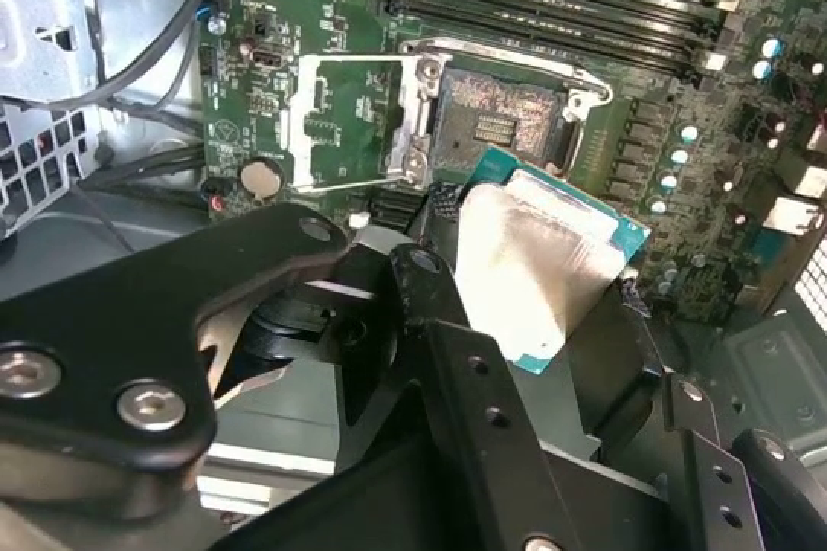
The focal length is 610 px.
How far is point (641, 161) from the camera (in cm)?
30.6
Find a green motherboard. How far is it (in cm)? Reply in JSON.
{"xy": [638, 66], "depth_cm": 27.9}
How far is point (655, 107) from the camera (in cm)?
28.6
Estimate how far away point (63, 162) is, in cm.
29.6
